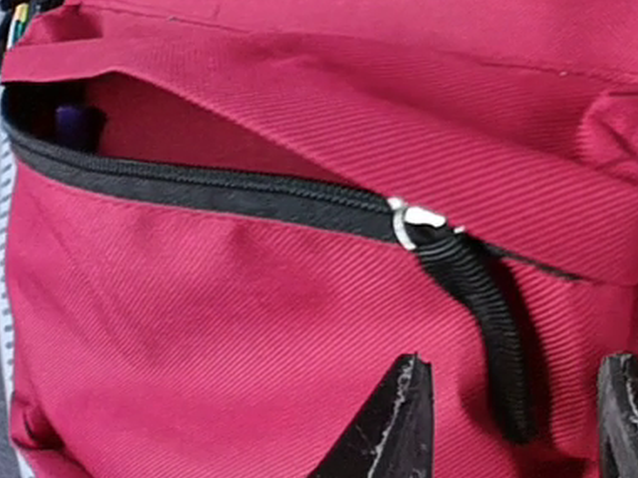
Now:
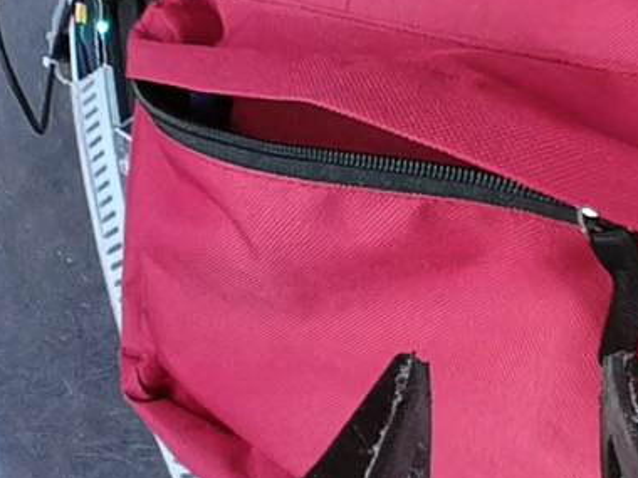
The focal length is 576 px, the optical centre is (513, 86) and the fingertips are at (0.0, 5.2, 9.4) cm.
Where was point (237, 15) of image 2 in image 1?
[116, 30]
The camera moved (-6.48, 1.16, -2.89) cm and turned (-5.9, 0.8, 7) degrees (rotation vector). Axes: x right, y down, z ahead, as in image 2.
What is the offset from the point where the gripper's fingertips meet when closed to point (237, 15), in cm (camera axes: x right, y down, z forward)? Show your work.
In image 1: (116, 30)
Lens distortion: too large to triangulate
Depth ≈ 20.5 cm
Right of the camera ≈ -10.7 cm
Down from the camera ≈ -2.7 cm
Offset = (right, down, depth) - fingertips = (-10.7, -2.7, 20.5) - (0.0, 5.2, 9.4) = (-10.7, -7.9, 11.1) cm
Would closing now pinch that exact spot? no
